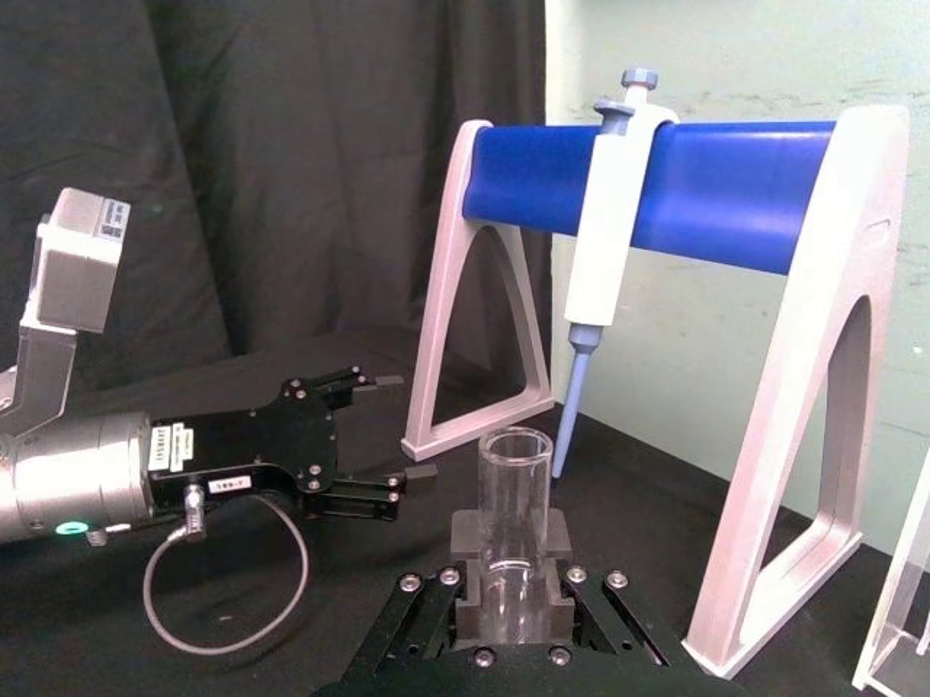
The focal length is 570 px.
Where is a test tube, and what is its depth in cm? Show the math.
Position in the image: (520, 603)
Endpoints: (480, 535), (545, 535)
Apparent size = 545 - 480 = 65 px
Actual size ≈ 1.6 cm
Depth = focal length * actual size / apparent size = 570 * 1.6 / 65 = 14.0 cm
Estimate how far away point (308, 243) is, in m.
0.754
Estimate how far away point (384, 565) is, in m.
0.392
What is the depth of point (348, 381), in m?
0.376
